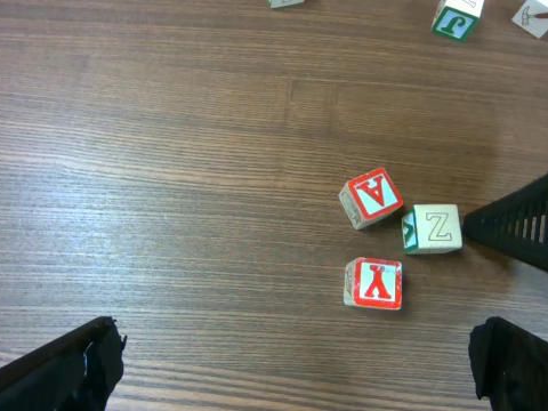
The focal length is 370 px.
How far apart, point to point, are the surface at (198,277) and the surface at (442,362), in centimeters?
Around 17 centimeters, point to point.

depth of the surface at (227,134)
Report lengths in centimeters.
Roughly 28 centimeters from the viewpoint.

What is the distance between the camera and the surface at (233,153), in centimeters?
Its depth is about 28 centimeters.

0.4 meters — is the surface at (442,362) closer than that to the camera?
Yep

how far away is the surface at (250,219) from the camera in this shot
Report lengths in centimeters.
About 27 centimeters.

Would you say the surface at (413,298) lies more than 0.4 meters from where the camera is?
Nope

